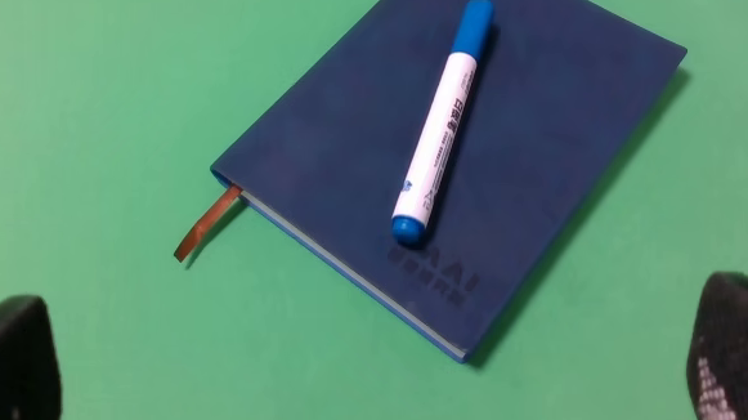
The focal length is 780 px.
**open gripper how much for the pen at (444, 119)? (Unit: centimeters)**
1.7 cm

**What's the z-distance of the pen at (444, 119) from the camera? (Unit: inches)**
15.1 in

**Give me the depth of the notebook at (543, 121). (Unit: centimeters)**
40.2 cm

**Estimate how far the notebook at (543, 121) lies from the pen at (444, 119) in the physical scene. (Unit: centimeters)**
5.7 cm

